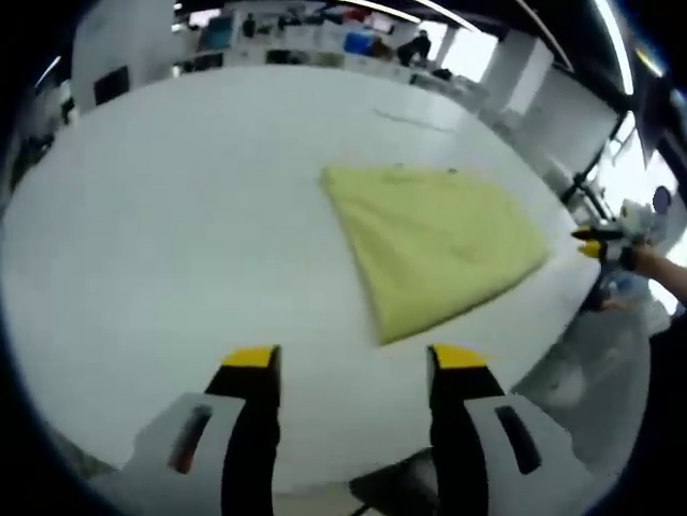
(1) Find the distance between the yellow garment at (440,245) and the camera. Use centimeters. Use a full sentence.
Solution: The camera is separated from the yellow garment at (440,245) by 25.7 cm.
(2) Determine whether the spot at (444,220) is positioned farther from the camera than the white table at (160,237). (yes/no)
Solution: Yes
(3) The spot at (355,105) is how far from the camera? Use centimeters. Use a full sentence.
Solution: From the viewpoint of this photo, the spot at (355,105) is 48.8 cm away.
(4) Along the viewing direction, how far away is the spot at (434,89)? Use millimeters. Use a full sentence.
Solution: The depth of the spot at (434,89) is 2116 mm.
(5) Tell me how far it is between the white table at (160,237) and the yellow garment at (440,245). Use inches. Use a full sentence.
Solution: The vector from the white table at (160,237) to the yellow garment at (440,245) has a length of 12.4 in.
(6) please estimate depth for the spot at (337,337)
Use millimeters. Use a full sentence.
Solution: In camera coordinates, the spot at (337,337) has a depth of 171 mm.
